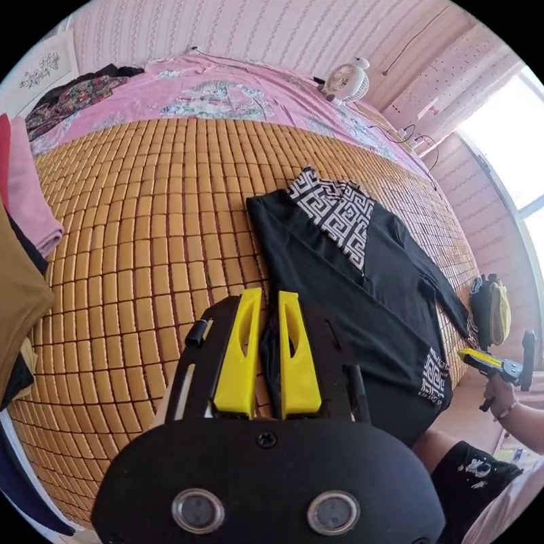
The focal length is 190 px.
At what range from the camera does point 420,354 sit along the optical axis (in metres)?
0.28

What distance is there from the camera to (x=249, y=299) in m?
0.11

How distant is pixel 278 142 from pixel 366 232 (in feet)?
0.92

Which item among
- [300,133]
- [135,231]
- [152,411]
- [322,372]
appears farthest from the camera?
[300,133]

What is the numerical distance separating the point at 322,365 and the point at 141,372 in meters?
0.20

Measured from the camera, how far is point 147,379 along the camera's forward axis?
0.16 m

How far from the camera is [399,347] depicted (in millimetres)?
276

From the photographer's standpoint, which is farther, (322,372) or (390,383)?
(390,383)

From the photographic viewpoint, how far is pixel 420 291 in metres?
0.34

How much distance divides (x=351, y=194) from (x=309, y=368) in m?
0.40

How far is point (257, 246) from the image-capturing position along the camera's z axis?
10.46 inches

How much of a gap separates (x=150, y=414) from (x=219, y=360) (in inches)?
6.94

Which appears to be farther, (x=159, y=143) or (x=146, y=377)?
(x=159, y=143)

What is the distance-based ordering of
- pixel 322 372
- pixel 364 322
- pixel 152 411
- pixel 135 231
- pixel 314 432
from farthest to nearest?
1. pixel 364 322
2. pixel 135 231
3. pixel 152 411
4. pixel 322 372
5. pixel 314 432

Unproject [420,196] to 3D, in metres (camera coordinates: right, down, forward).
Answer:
(0.571, -0.308, 0.578)

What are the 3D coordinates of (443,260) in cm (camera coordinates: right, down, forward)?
(55.2, -5.1, 46.7)

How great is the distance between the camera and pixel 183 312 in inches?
7.96

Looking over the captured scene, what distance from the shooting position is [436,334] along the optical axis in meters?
0.33

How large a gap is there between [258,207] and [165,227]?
0.13 metres

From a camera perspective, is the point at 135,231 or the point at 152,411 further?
the point at 135,231

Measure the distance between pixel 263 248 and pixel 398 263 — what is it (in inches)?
11.30

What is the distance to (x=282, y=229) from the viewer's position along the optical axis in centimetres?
28.0

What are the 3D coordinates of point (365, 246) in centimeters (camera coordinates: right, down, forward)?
(17.4, -5.0, 33.1)
